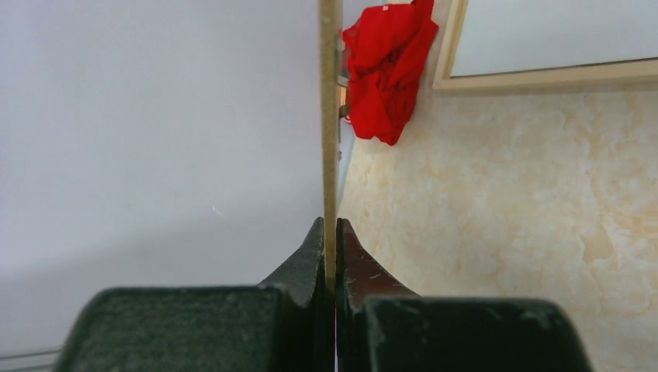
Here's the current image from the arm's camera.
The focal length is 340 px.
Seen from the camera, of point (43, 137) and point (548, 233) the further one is point (43, 137).
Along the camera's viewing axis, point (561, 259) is 37 centimeters out.
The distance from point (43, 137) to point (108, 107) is 9 centimeters.
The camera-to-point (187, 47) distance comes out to 55 centimeters.
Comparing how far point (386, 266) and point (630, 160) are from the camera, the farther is point (386, 266).
